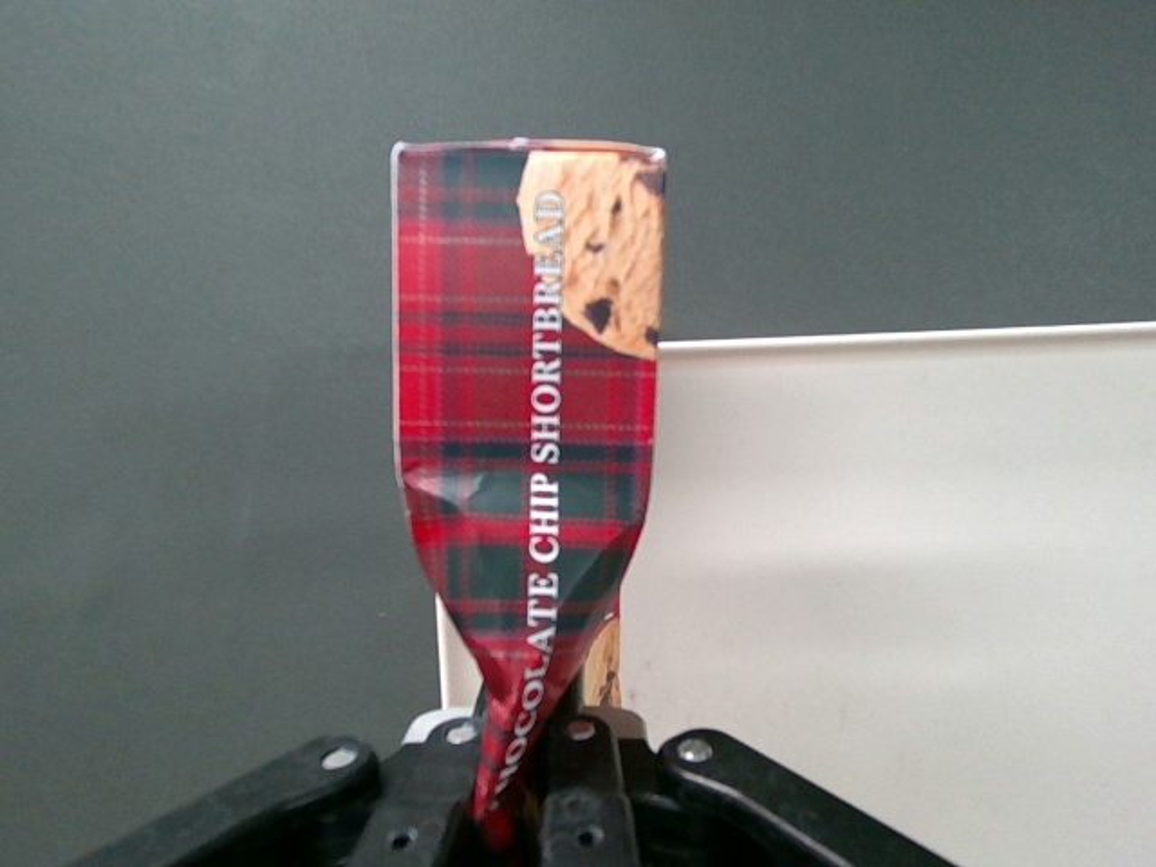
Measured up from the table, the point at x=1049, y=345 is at 0 mm.
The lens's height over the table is 262 mm.
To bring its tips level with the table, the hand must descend 100 mm.
